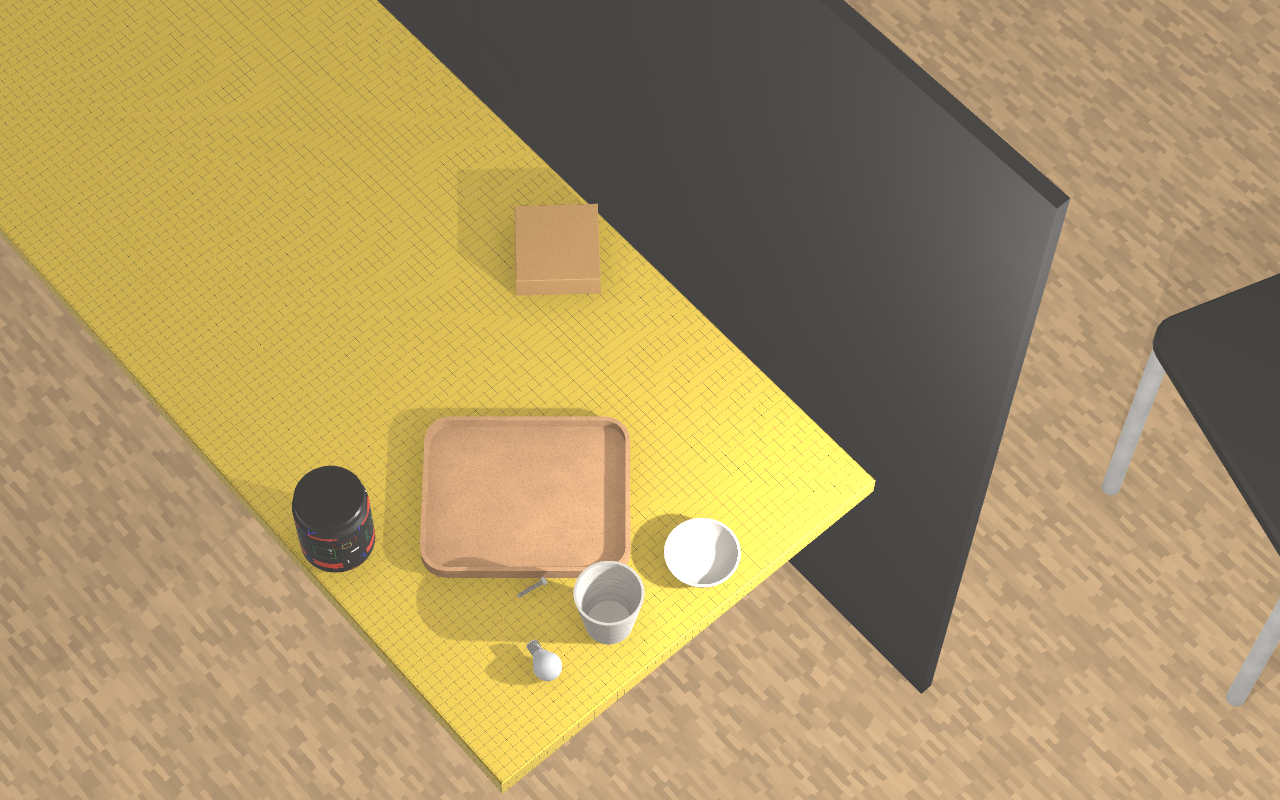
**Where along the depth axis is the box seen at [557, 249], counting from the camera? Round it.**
3.0 metres

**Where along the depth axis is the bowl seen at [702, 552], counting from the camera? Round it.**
2.8 metres

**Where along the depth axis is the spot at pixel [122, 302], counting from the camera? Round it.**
3.0 metres

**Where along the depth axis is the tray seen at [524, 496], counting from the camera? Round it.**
2.9 metres

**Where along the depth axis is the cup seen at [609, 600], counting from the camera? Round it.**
2.8 metres

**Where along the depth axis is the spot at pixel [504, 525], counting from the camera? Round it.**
2.8 metres

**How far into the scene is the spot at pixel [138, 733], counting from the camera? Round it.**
3.7 metres

